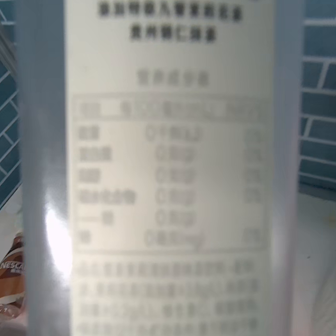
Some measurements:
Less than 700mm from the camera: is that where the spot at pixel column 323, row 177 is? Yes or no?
Yes.
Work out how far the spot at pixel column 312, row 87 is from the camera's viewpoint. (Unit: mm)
397mm from the camera.
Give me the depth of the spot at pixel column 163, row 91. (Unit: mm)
It's roughly 52mm from the lens.
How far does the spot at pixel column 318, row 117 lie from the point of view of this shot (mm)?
Close to 421mm.
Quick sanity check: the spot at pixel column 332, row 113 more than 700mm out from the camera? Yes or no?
No.
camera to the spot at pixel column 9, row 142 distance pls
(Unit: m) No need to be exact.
I'd say 0.65m.
